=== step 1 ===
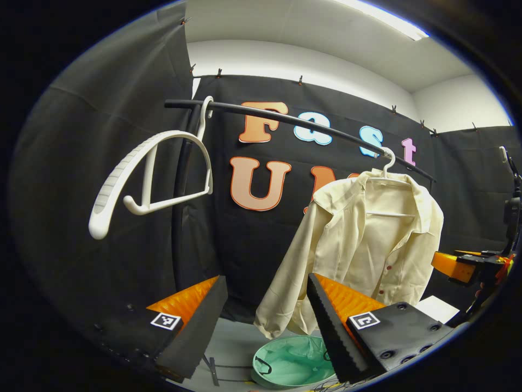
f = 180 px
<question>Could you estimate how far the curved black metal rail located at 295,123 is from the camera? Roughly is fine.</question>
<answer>0.31 meters</answer>
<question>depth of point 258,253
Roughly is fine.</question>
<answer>1.03 meters</answer>
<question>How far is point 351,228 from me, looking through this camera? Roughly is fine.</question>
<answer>0.39 meters</answer>
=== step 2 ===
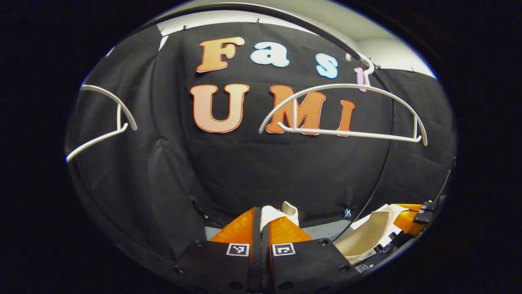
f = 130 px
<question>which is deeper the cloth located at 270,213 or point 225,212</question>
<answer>Point 225,212</answer>
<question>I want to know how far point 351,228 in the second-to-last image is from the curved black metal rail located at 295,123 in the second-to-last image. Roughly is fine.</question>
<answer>0.31 meters</answer>
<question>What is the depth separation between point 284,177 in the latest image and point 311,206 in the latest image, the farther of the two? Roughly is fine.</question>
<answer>0.16 meters</answer>
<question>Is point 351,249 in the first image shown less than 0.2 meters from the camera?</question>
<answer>No</answer>
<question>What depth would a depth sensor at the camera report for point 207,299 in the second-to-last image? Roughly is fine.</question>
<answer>0.10 meters</answer>
